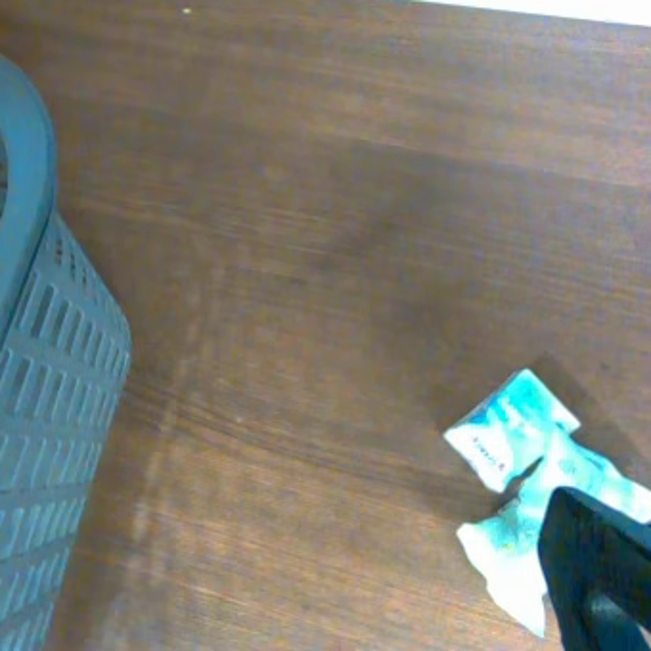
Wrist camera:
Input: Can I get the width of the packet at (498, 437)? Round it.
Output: 0.05 m
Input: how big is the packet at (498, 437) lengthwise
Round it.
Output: 0.07 m
